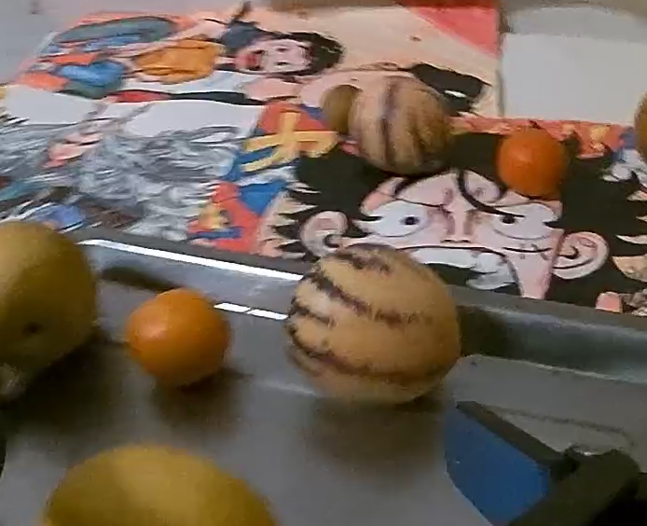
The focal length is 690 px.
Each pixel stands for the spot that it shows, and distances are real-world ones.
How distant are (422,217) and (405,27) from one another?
0.788 feet

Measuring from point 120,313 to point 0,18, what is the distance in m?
0.478

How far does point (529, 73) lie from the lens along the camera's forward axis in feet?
1.440

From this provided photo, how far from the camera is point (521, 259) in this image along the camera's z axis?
0.287m

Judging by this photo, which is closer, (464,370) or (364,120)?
(464,370)

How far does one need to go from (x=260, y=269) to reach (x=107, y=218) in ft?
0.331

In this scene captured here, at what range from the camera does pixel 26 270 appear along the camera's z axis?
0.734 ft

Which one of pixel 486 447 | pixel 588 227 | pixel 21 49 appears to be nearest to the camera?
pixel 486 447

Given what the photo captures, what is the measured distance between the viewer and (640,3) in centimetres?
45.3

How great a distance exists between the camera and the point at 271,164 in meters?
0.364

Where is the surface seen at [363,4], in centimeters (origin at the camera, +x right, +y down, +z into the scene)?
(3.4, -19.9, 51.4)

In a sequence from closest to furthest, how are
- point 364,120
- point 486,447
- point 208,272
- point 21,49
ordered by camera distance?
1. point 486,447
2. point 208,272
3. point 364,120
4. point 21,49

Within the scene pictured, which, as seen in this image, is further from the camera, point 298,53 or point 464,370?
point 298,53

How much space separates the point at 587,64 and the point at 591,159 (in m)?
0.136

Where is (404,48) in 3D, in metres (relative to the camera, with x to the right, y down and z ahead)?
(0.060, -0.152, 0.481)

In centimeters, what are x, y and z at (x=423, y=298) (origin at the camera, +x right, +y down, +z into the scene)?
(3.0, 1.1, 20.7)

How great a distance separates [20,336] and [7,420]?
3.5cm

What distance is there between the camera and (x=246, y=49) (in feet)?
1.643

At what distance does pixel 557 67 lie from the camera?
1.451 feet

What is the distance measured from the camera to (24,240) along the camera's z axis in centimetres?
23.1

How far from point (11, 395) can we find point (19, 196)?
0.487 feet

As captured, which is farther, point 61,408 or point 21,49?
point 21,49

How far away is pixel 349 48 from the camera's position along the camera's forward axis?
48.8cm
